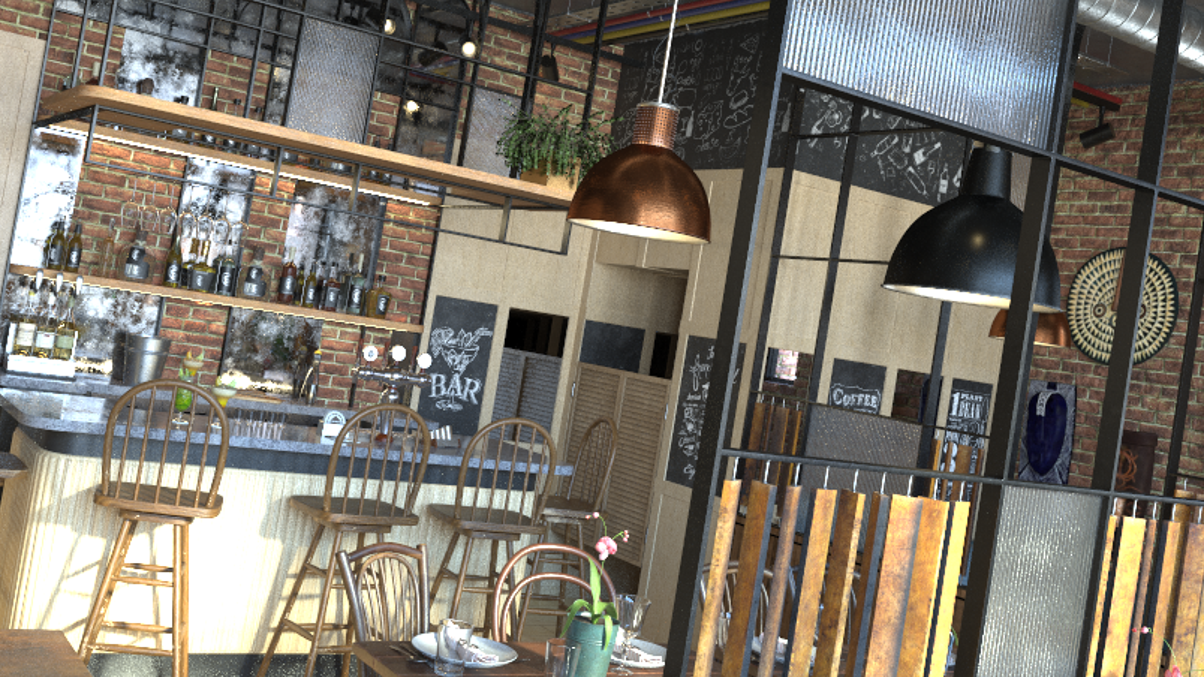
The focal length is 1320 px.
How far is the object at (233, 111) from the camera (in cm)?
665.0
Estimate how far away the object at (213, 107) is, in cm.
658.3
